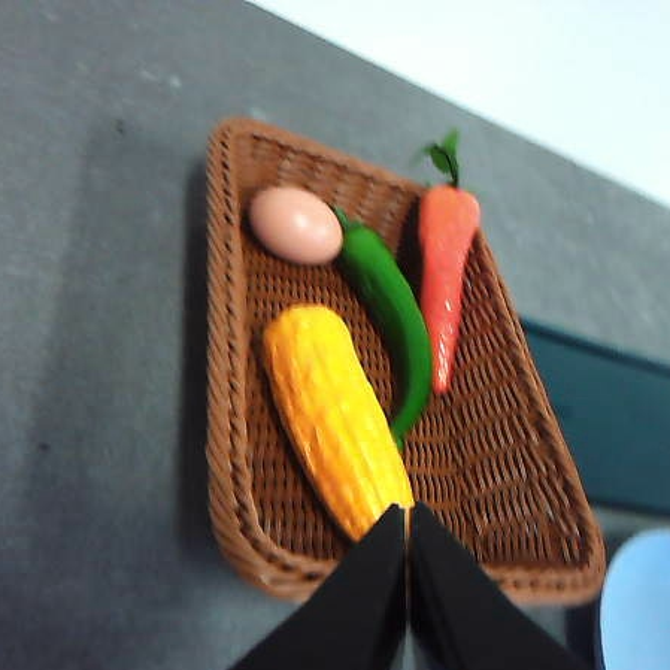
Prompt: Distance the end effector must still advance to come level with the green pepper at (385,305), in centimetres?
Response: 29.6 cm

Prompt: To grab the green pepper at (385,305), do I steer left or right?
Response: Left

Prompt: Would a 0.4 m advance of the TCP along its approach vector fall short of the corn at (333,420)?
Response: No

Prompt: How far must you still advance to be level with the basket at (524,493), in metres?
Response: 0.215 m

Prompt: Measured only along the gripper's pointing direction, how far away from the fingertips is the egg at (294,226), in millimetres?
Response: 299 mm

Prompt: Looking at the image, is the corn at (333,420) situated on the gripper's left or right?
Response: Left

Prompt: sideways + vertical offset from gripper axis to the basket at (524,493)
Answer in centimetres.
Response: Right: 6.2 cm, down: 12.7 cm

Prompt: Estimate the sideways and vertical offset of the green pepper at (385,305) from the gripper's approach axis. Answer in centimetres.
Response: Left: 1.5 cm, down: 4.3 cm

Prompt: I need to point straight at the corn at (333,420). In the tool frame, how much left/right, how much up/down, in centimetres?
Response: Left: 3.5 cm, down: 6.3 cm

